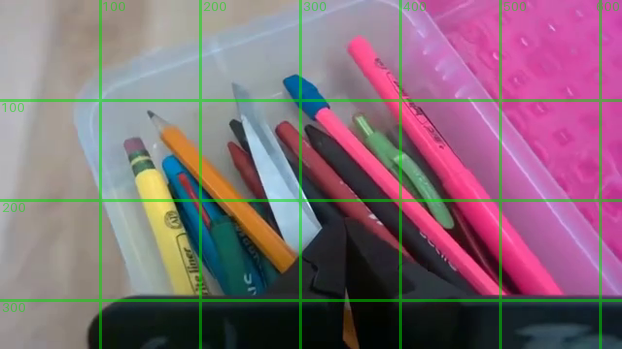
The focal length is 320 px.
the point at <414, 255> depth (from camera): 11.2 cm
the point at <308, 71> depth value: 14.2 cm
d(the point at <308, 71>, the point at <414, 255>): 9.0 cm
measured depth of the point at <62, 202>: 12.2 cm
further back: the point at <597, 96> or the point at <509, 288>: the point at <597, 96>
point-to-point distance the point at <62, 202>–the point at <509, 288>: 17.0 cm
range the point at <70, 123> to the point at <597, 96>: 23.6 cm
